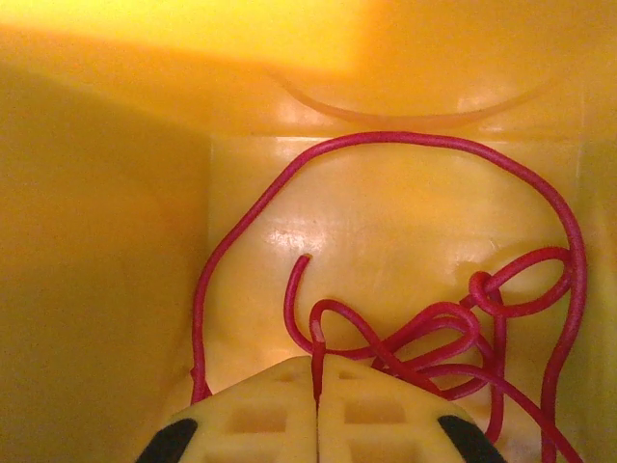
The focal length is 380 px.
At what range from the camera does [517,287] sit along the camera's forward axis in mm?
96

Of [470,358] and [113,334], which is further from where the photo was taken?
[470,358]

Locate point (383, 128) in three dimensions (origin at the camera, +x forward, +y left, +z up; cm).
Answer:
(9.7, -1.8, 2.6)

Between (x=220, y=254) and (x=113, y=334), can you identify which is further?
(x=220, y=254)

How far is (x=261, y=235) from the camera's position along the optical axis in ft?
0.360

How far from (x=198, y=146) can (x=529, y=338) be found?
10.1 centimetres

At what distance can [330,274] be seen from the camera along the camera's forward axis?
0.348ft

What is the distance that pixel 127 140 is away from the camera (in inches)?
3.05

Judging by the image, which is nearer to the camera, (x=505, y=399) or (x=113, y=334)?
(x=113, y=334)

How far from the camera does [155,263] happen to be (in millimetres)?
90

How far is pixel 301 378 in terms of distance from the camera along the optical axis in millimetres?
78

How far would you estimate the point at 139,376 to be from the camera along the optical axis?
8.8 cm

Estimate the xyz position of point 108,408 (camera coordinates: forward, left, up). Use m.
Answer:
(0.078, 0.043, -0.037)

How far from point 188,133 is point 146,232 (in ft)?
0.094

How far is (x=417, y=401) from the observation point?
0.222ft

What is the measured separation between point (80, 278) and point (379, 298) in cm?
7.1

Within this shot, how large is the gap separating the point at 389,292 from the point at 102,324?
69 millimetres
